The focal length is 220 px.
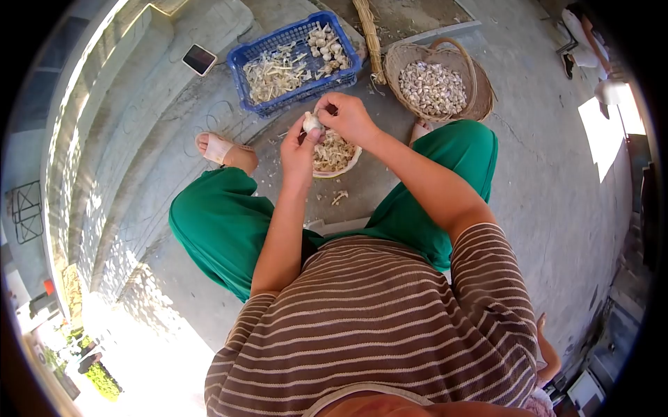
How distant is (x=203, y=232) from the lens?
0.33 m

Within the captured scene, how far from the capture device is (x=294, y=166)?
0.35m

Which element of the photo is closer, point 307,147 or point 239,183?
point 307,147

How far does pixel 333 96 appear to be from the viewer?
1.053ft

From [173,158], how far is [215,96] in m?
0.33

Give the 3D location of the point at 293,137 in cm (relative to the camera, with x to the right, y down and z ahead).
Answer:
(-6.4, -14.3, 35.8)

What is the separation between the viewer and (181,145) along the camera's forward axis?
713 mm

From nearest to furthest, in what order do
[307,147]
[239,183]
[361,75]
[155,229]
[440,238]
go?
[307,147], [440,238], [239,183], [361,75], [155,229]

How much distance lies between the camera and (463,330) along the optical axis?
165mm

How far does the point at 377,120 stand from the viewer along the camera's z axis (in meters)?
0.77

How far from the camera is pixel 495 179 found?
2.597ft

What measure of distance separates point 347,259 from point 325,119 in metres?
0.23

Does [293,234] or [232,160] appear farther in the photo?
[232,160]

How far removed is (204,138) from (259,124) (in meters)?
0.20

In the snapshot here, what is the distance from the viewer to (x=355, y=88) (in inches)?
29.16

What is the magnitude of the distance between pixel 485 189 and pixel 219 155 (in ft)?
2.47

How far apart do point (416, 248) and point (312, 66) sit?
650mm

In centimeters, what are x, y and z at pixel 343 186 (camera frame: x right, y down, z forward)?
(5.6, -12.3, 84.3)

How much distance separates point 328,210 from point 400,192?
0.45 m

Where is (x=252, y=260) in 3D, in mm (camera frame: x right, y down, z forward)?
(-149, 84, 392)

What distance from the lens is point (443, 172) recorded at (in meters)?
0.31

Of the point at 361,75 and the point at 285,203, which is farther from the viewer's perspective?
the point at 361,75

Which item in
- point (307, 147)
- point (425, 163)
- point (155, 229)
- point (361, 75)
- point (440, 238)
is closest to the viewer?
point (425, 163)
